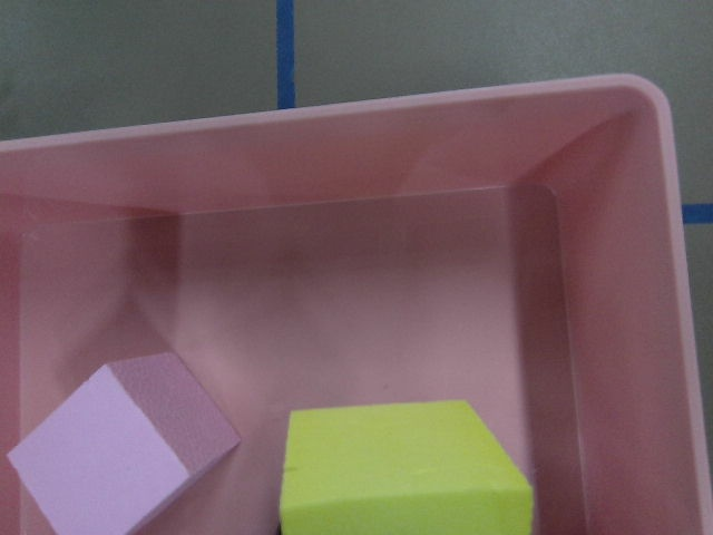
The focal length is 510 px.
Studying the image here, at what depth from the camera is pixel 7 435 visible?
0.286 metres

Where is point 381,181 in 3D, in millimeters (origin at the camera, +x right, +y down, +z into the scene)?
(12, -41, 250)

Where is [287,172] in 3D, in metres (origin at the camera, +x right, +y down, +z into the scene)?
(-0.031, -0.042, 0.232)

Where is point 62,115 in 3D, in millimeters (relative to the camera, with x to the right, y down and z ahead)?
(-175, -90, 306)

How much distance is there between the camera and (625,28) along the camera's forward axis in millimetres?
268

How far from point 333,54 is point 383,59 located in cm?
2.8

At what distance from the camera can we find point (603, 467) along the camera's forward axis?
0.235 m

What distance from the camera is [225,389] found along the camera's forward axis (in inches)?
10.95

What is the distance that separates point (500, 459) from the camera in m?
0.119

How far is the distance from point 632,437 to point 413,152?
0.145 meters

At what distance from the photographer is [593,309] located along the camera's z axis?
232 mm

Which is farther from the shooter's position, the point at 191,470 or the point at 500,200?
the point at 500,200

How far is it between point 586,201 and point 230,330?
0.190 m

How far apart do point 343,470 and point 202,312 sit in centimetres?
18.3

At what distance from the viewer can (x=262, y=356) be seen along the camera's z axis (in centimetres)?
27.7

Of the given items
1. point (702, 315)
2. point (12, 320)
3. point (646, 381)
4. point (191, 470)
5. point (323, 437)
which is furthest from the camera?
point (12, 320)

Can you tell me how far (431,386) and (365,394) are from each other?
3.4 centimetres

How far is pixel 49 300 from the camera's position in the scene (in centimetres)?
29.6

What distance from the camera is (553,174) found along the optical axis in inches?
9.81

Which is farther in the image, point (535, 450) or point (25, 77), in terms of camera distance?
point (25, 77)

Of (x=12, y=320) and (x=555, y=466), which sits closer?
(x=555, y=466)

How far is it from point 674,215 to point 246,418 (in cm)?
21.8

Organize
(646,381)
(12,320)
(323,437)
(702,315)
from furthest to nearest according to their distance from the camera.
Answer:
1. (12,320)
2. (702,315)
3. (646,381)
4. (323,437)
